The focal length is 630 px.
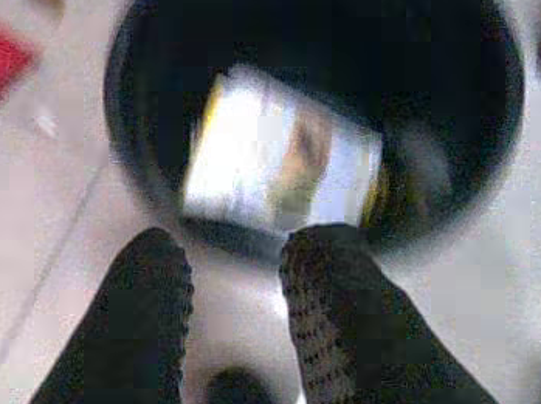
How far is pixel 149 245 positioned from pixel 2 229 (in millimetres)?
607

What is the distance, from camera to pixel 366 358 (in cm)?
6.9

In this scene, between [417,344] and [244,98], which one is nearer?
[417,344]

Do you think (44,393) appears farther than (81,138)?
No

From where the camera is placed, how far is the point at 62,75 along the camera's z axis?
26.71 inches

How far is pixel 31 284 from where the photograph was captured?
2.045ft

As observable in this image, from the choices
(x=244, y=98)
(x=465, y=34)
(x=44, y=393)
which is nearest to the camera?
(x=44, y=393)

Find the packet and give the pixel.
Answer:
[286,155]

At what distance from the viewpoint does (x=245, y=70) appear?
0.578 m

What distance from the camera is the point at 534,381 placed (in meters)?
0.620

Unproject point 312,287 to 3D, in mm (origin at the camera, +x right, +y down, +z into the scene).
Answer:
(6, 12, 89)

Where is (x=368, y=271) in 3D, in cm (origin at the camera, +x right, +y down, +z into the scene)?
(1.3, 0.9, 8.5)

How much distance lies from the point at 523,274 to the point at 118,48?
44.5 cm

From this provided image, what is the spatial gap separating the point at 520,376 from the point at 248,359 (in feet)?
0.830

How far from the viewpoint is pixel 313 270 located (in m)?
0.091

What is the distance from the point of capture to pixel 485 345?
626mm

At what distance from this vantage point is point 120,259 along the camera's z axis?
0.289 feet

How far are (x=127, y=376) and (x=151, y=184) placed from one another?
14.91 inches

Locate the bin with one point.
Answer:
(462, 44)
